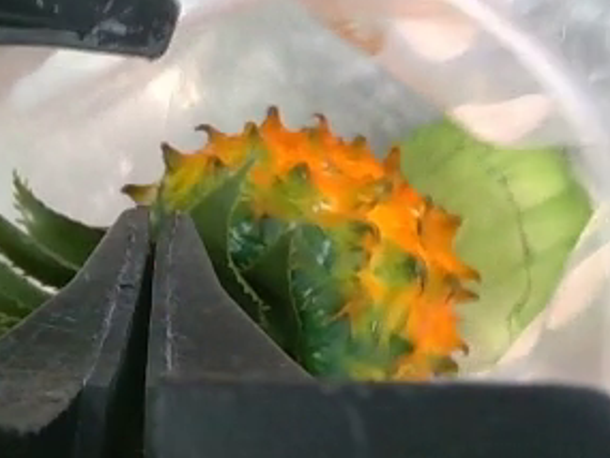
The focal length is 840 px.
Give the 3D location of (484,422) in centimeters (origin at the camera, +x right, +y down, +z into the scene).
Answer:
(0.7, 0.7, 3.5)

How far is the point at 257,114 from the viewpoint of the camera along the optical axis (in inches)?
15.84

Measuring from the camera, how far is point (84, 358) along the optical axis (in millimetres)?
84

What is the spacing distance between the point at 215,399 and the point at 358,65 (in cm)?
38.1

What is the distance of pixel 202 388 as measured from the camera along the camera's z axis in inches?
1.38

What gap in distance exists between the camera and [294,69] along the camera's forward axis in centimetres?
40.4

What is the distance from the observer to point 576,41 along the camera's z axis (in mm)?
407

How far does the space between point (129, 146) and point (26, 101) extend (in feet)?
0.190

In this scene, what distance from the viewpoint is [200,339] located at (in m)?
0.090

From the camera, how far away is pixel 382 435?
34 millimetres

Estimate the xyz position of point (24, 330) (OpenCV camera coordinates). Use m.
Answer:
(-0.031, 0.011, 0.090)

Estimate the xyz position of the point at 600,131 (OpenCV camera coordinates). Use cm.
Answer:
(13.4, -4.6, 40.4)

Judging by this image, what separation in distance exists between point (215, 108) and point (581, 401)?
37.6 centimetres

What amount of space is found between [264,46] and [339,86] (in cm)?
4.1

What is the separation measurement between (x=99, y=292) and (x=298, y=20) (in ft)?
1.057

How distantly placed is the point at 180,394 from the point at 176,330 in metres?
0.059

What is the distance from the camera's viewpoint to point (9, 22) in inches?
5.61

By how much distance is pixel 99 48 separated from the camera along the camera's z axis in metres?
0.159
